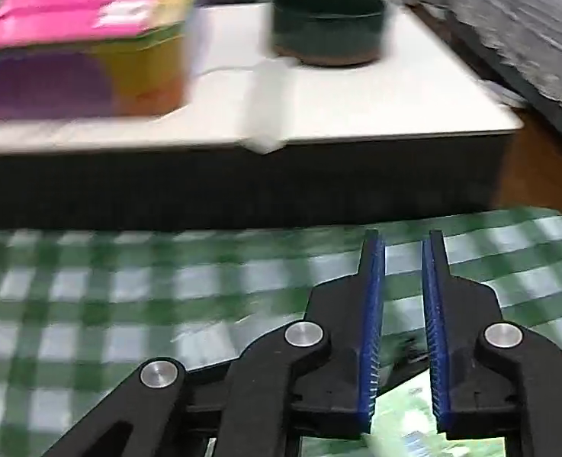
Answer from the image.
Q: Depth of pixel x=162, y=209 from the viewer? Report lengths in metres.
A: Around 0.404m.
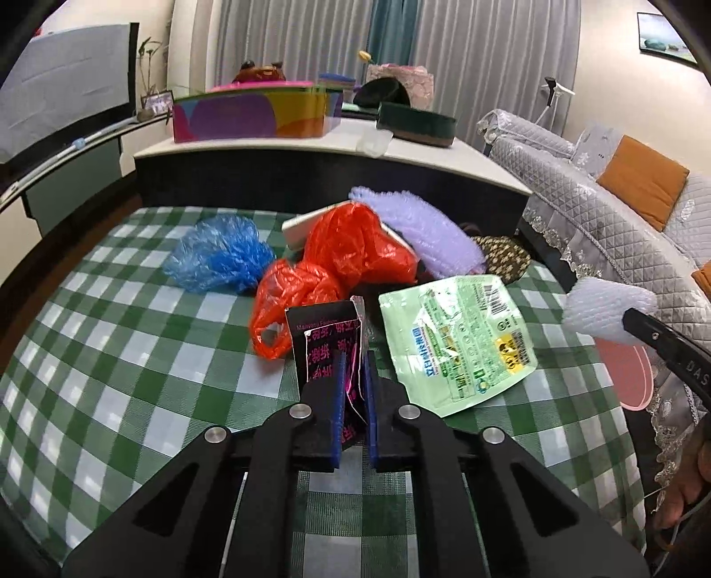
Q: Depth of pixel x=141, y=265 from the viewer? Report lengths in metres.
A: Around 0.246m.
